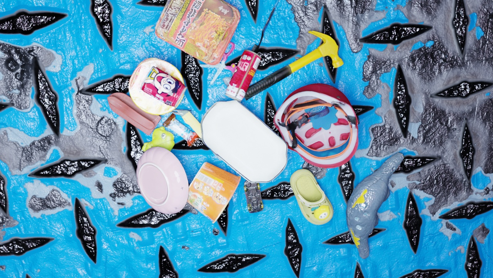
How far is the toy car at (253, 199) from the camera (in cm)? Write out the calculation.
Opposite edges: (250, 182), (255, 212)
Physical size parallel to the image plane: about 9.2 cm
Size in the image = sqrt((255 - 250)^2 + (212 - 182)^2) = 30 px
Focal length: about 350 px
Distance from the camera = focal length * physical size / size in the image = 350 * 9.2 / 30 = 107.3 cm
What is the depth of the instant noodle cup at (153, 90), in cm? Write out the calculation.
Opposite edges: (128, 87), (185, 87)
Physical size parallel to the image plane: about 15.2 cm
Size in the image = 185 - 128 = 57 px
Distance from the camera = focal length * physical size / size in the image = 350 * 15.2 / 57 = 93.3 cm
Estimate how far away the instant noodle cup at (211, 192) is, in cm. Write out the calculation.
Opposite edges: (223, 169), (199, 211)
Physical size parallel to the image plane: about 13.6 cm
Size in the image = sqrt((223 - 199)^2 + (211 - 169)^2) = 48 px
Distance from the camera = focal length * physical size / size in the image = 350 * 13.6 / 48 = 99.2 cm
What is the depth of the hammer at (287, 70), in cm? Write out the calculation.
Opposite edges: (244, 96), (342, 60)
Physical size parallel to the image plane: about 29.4 cm
Size in the image = sqrt((342 - 244)^2 + (96 - 60)^2) = 104 px
Distance from the camera = focal length * physical size / size in the image = 350 * 29.4 / 104 = 98.9 cm
